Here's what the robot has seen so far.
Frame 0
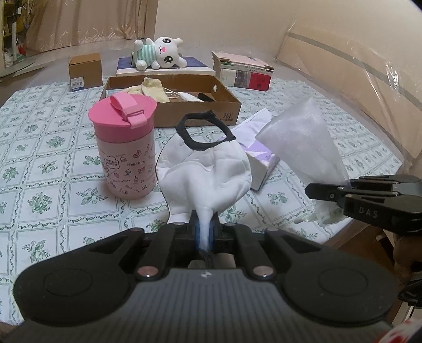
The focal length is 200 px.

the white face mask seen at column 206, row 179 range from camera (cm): 15.7
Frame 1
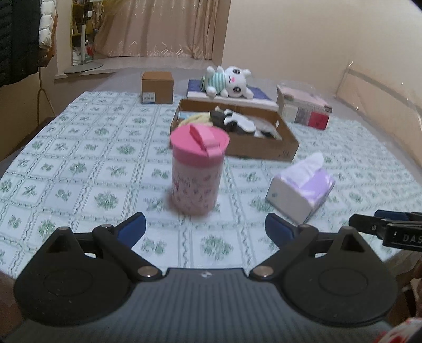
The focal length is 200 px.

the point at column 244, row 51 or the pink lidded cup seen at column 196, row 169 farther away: point at column 244, row 51
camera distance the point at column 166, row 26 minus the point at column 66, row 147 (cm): 127.0
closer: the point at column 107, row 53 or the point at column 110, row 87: point at column 110, row 87
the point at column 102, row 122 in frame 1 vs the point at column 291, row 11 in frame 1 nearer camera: point at column 102, row 122 in frame 1
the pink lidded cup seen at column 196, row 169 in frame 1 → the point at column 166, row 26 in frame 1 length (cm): 211.9
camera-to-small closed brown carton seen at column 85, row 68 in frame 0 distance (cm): 51.6
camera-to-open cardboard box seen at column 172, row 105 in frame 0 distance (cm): 40.3
